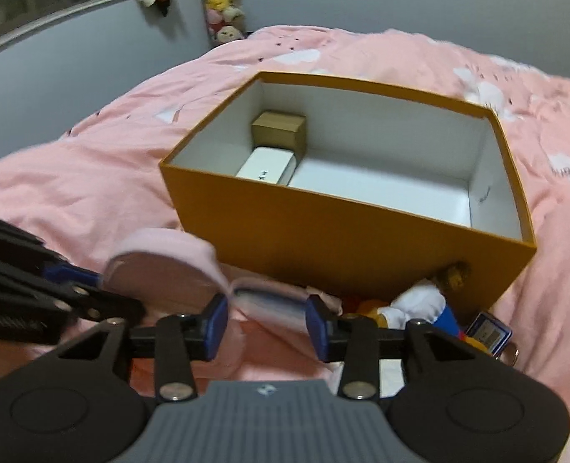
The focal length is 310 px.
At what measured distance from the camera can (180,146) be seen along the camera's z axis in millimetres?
260

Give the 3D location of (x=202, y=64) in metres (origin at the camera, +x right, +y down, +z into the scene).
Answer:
(-0.200, -0.416, 0.677)

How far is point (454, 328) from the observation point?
18.4 centimetres

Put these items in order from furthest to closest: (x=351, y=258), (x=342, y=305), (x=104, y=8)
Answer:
(x=104, y=8) > (x=342, y=305) > (x=351, y=258)

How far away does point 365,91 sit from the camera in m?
0.334

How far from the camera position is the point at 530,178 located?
1.140 feet

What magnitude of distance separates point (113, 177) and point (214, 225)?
130mm

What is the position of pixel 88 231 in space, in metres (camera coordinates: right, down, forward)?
(-0.174, 0.001, 0.239)

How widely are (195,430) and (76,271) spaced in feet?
0.533

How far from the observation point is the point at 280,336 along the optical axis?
23.8 cm

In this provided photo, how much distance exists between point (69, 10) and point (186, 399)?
1.688 metres

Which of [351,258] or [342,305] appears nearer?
[351,258]

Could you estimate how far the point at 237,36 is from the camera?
183.8 cm

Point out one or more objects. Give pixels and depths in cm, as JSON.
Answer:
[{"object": "pouch", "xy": [165, 275], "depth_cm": 15.6}, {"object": "plush toy", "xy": [415, 304], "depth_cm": 19.2}, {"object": "small brown box", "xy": [277, 130], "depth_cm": 36.8}, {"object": "open orange box", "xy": [336, 238], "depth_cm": 22.3}, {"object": "white box", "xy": [267, 166], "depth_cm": 36.3}]

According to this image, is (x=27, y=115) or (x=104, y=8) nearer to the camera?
(x=27, y=115)

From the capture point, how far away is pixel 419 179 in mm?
375

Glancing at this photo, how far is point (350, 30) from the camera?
1675 mm

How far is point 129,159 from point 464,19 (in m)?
2.006
